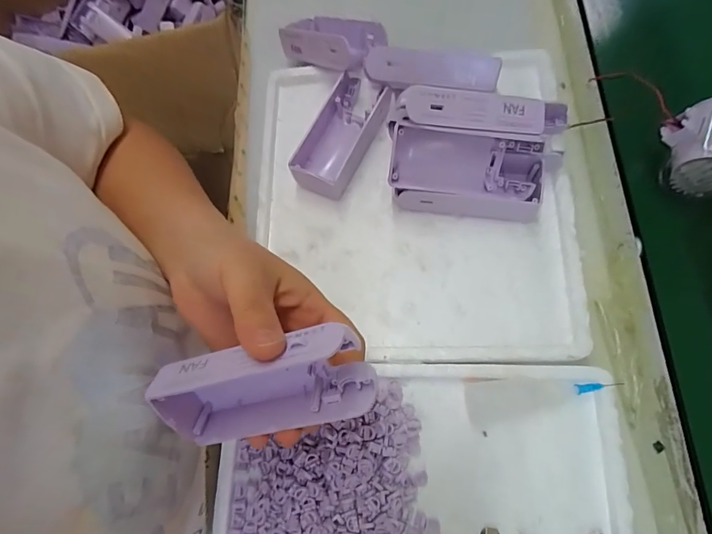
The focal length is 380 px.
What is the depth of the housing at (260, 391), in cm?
19.7
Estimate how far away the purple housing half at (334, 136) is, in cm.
32.8
